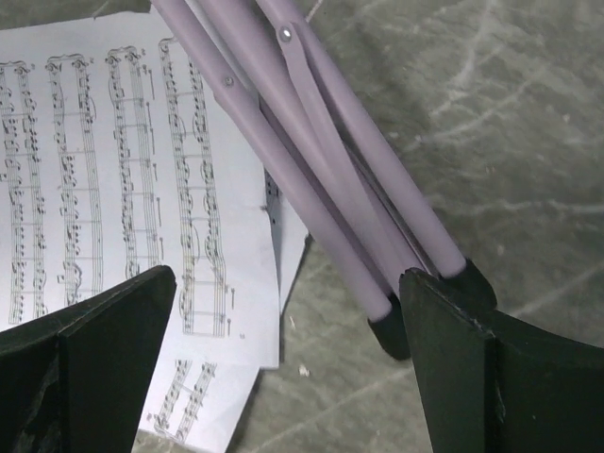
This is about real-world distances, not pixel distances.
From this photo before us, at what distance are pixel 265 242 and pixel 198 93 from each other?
9.1 cm

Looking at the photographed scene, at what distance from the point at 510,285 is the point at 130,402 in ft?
0.630

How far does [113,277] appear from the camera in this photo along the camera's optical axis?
0.873 ft

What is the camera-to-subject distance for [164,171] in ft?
0.820

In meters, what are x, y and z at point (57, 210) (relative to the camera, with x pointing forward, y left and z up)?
(0.272, 0.164, 0.010)

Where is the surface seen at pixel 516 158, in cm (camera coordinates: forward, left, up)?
(21.5, -11.4, 3.6)

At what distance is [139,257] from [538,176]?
0.238 metres

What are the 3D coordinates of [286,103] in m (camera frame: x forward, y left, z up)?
(0.188, 0.007, 0.056)

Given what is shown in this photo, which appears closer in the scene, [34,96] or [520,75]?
[520,75]

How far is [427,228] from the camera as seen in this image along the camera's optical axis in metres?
0.188

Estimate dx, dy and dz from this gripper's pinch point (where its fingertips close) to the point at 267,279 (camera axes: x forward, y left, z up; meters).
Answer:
(0.093, 0.015, -0.013)

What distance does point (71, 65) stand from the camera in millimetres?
255

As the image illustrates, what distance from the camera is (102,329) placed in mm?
98

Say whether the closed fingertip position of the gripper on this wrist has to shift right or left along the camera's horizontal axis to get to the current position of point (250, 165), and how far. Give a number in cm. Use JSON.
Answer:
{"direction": "left", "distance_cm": 2.2}

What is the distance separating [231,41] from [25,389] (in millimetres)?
165

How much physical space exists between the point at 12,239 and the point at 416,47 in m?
0.289

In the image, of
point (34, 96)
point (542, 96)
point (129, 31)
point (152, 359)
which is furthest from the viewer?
point (34, 96)

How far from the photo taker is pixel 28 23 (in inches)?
10.79

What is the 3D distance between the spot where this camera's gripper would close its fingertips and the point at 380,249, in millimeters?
63

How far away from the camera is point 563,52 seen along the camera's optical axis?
0.208 m

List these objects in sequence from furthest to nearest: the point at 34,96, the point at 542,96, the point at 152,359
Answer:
1. the point at 34,96
2. the point at 542,96
3. the point at 152,359

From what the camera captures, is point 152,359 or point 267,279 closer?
point 152,359

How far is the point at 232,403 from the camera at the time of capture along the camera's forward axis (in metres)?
0.245

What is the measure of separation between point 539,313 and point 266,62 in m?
0.190

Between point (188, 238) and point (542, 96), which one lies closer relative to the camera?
point (542, 96)

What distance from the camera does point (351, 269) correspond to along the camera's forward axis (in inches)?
7.80

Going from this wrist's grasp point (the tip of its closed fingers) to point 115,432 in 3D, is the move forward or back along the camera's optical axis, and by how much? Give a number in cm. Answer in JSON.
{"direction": "back", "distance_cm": 4.4}
